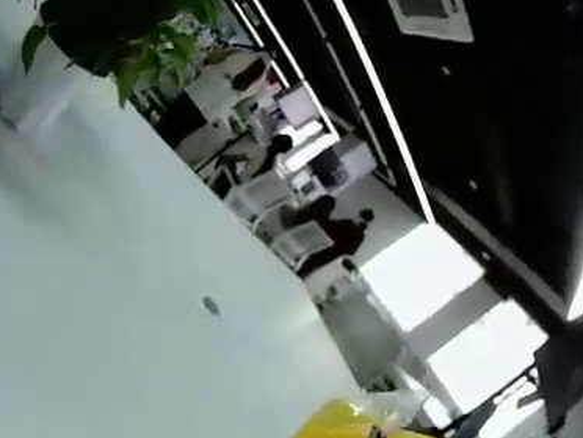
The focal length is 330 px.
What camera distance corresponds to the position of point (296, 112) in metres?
3.381

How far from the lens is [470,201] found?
4210mm

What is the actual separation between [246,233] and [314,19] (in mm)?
4647

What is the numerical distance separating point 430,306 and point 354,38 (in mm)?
4079

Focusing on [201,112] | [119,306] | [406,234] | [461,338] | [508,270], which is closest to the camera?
[119,306]

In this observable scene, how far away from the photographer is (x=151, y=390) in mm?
303

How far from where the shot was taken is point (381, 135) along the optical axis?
5717mm

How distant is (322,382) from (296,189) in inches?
133.01

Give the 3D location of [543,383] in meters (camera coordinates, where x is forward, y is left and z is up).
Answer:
(0.759, -0.807, -0.531)

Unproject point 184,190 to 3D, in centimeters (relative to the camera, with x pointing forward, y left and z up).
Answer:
(84.9, 28.7, 8.0)

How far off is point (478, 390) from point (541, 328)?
4.390ft

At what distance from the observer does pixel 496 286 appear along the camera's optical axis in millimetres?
4403

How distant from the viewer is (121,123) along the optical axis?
0.709 metres

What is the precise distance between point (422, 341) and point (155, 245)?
4.853m

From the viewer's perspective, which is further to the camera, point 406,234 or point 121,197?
point 406,234

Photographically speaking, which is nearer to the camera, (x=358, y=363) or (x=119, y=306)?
(x=119, y=306)

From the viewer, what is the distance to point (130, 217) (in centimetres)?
51.5

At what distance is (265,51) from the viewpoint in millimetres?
2496

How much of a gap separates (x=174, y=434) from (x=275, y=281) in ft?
2.555

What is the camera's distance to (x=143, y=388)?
0.968 ft

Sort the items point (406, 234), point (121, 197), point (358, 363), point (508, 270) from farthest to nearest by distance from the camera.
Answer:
point (406, 234) → point (508, 270) → point (358, 363) → point (121, 197)

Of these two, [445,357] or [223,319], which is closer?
[223,319]

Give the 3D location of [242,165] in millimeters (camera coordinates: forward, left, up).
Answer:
(2875, 443, 466)
